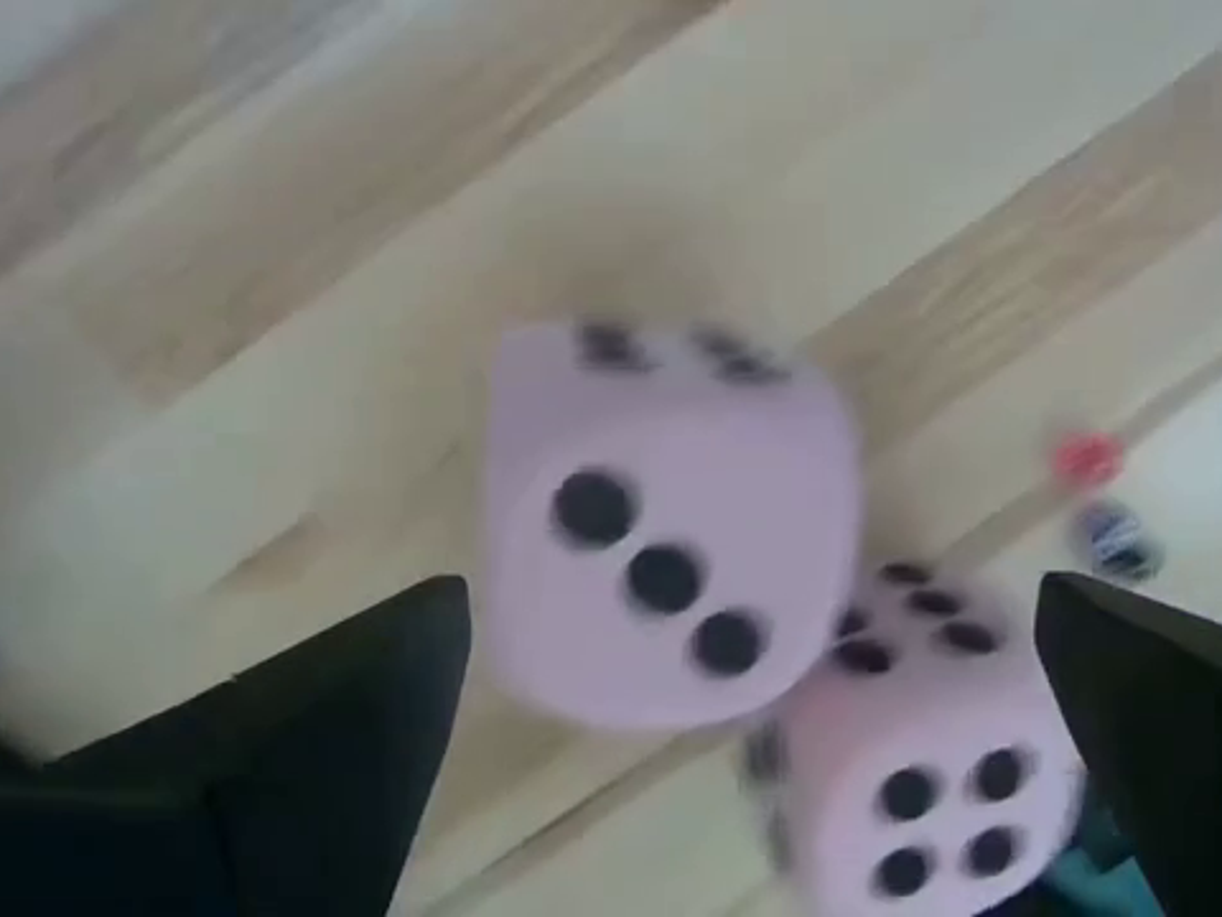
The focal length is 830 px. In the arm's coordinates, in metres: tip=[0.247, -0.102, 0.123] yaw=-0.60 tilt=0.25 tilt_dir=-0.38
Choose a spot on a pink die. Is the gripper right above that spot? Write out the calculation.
Pink die: at (670, 441)
Spot straight below the gripper: (673, 485)
Error right in the picture ≈ -0.001 m
Error up in the picture ≈ 0.009 m
Picture right, in the arm's axes = (cos(yaw), sin(yaw)) = (cos(-0.60), sin(-0.60)) = (0.825, -0.565)
Picture up, in the arm's axes = (-sin(yaw), cos(yaw)) = (0.565, 0.825)
Move = error right * picture right + error up * picture up = -0.001 * (0.825, -0.565) + 0.009 * (0.565, 0.825) = (0.004, 0.008) m
Target = tip + move = (0.247, -0.102) + (0.004, 0.008) = (0.251, -0.094) m
Length of the move = sqrt(0.004^2 + 0.008^2) = 0.009 m
Lined up (within 0.02 m)? 0.009 < 0.02, so yes
